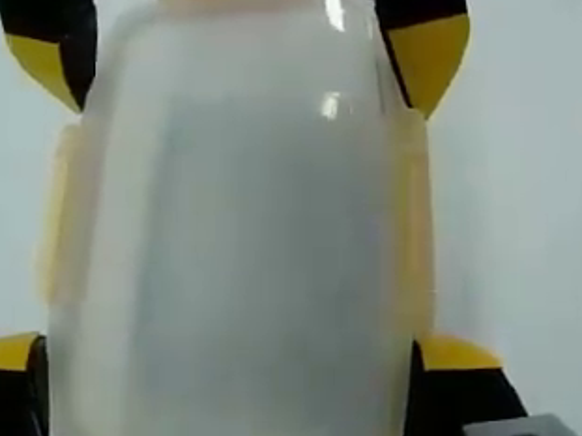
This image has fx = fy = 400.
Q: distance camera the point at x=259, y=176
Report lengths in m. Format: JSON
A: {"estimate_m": 0.174}
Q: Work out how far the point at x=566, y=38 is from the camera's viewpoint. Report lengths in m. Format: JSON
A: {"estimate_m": 0.174}
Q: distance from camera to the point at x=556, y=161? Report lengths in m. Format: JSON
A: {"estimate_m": 0.163}
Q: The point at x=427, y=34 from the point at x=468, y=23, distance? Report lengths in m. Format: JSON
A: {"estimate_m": 0.011}
